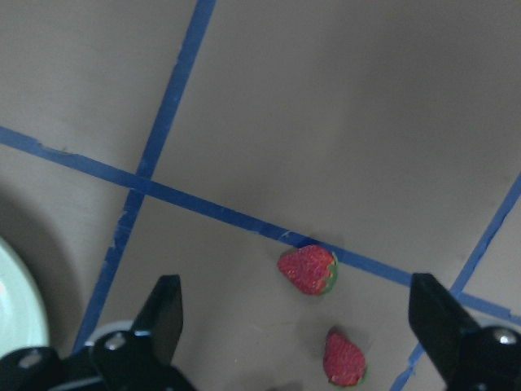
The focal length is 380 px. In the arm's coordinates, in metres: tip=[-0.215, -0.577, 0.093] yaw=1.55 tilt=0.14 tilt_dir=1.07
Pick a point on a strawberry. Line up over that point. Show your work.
Strawberry: at (310, 268)
Going straight down, the gripper lands at: (268, 214)
Gap right in the image ≈ 0.023 m
Gap up in the image ≈ -0.029 m
Image right, in the arm's axes = (cos(yaw), sin(yaw)) = (cos(1.55), sin(1.55)) = (0.021, 1.000)
Image up, in the arm's axes = (-sin(yaw), cos(yaw)) = (-1.000, 0.021)
Move = gap right * image right + gap up * image up = 0.023 * (0.021, 1.000) + (-0.029) * (-1.000, 0.021) = (0.029, 0.022) m
Target = tip + move = (-0.215, -0.577) + (0.029, 0.022) = (-0.186, -0.555) m
Length of the move = sqrt(0.029^2 + 0.022^2) = 0.036 m
Lined up before moving (within 0.02 m)? 0.036 >= 0.02, so no
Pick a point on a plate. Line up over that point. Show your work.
Plate: at (24, 329)
Going straight down, the gripper lands at: (268, 214)
Gap right in the image ≈ -0.159 m
Gap up in the image ≈ -0.064 m
Image right, in the arm's axes = (cos(yaw), sin(yaw)) = (cos(1.55), sin(1.55)) = (0.021, 1.000)
Image up, in the arm's axes = (-sin(yaw), cos(yaw)) = (-1.000, 0.021)
Move = gap right * image right + gap up * image up = -0.159 * (0.021, 1.000) + (-0.064) * (-1.000, 0.021) = (0.061, -0.160) m
Target = tip + move = (-0.215, -0.577) + (0.061, -0.160) = (-0.154, -0.737) m
Length of the move = sqrt(0.061^2 + (-0.160)^2) = 0.171 m
Lined up before moving (within 0.02 m)? 0.171 >= 0.02, so no
